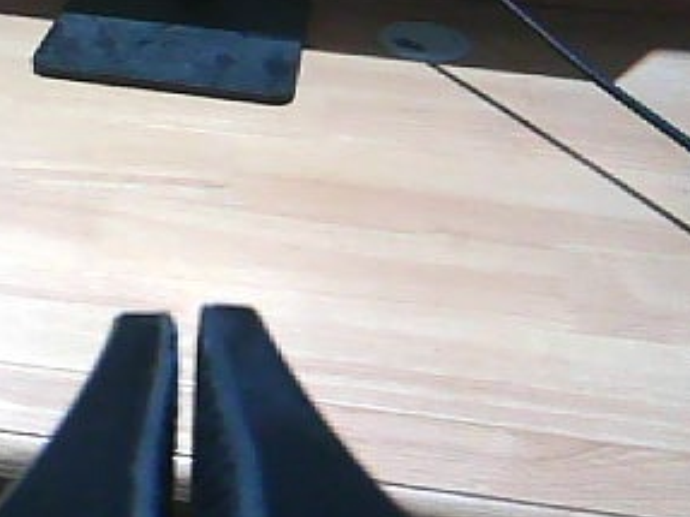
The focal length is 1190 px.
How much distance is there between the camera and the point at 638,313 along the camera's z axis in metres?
0.612

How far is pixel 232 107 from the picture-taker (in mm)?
758

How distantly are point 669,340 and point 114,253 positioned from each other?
0.887 feet

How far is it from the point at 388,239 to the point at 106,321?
0.547 feet

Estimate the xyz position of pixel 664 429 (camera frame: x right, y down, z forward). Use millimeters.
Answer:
(133, 70, 547)

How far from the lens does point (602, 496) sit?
50.9 cm

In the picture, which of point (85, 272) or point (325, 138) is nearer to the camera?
point (85, 272)

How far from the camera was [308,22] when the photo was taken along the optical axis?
0.875m

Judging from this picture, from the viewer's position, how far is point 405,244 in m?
0.647

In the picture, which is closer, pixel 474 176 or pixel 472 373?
pixel 472 373

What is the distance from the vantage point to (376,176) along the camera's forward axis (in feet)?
2.307

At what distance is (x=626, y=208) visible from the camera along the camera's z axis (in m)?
0.689

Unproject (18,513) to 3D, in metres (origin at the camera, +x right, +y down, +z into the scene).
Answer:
(-0.022, 0.017, 0.080)

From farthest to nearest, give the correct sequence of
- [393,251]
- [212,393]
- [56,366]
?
[393,251]
[56,366]
[212,393]

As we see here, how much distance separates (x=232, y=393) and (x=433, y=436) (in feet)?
1.566

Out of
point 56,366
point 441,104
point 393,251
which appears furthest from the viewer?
point 441,104

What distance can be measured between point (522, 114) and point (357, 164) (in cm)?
14.2

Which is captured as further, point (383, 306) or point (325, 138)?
point (325, 138)

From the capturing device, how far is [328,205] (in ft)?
2.206

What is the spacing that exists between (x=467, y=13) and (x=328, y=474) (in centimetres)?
88.1

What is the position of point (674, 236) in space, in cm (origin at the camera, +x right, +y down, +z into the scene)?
(17.3, -1.4, 67.3)

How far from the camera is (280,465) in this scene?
0.229 ft

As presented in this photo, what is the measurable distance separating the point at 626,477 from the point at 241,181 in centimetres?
26.6
